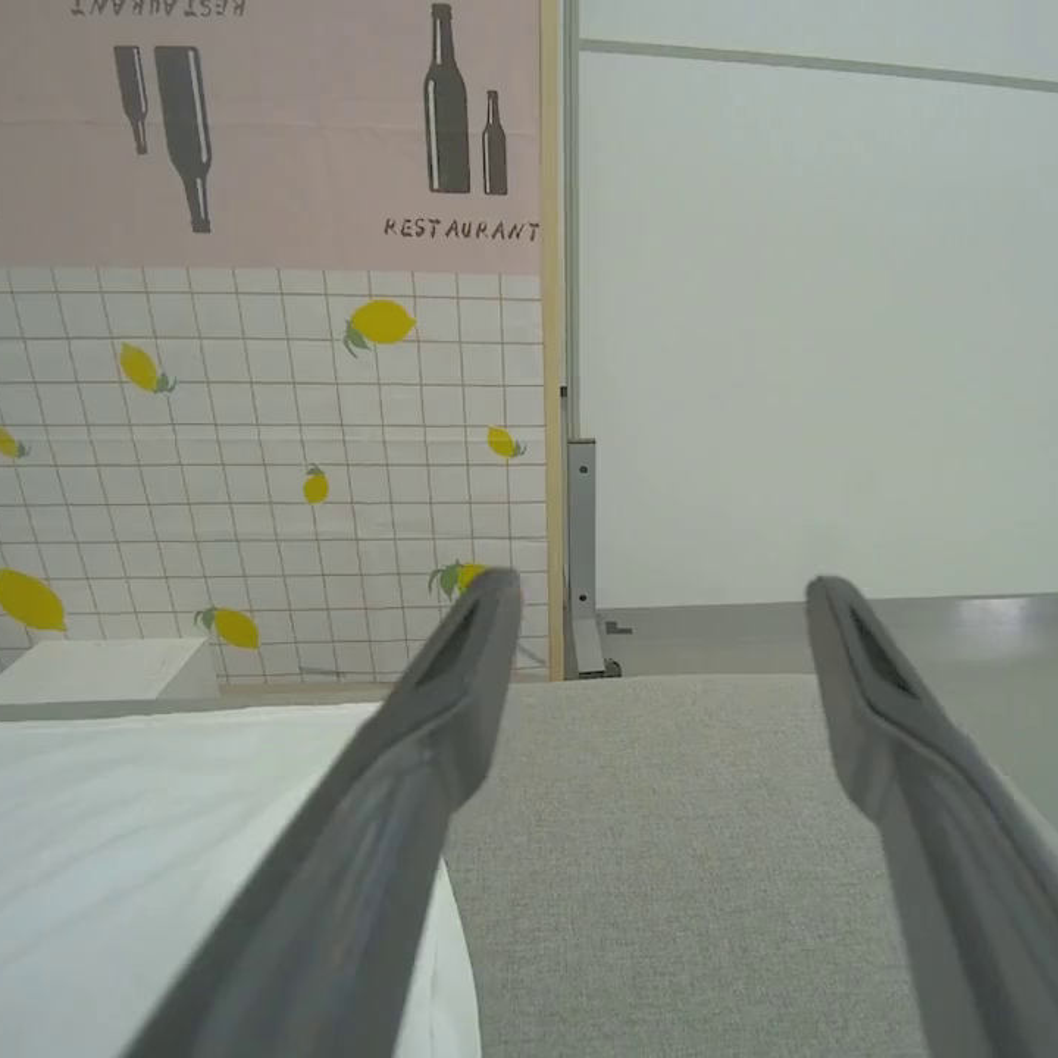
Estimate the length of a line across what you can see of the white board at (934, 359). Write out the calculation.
True size ≈ 79.3 cm
Opposite edges: (919, 596), (953, 83)
Size in pixels = sqrt((953 - 919)^2 + (596 - 83)^2) = 514 px
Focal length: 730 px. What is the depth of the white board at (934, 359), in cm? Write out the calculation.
Distance from the camera = focal length * true size / size in pixels = 730 * 79.3 / 514 = 112.6 cm
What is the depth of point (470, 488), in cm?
93.6
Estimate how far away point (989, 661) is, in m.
1.265
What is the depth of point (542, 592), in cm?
99.7
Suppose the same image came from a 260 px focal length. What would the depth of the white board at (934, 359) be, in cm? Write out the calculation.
Distance from the camera = focal length * true size / size in pixels = 260 * 79.3 / 514 = 40.1 cm
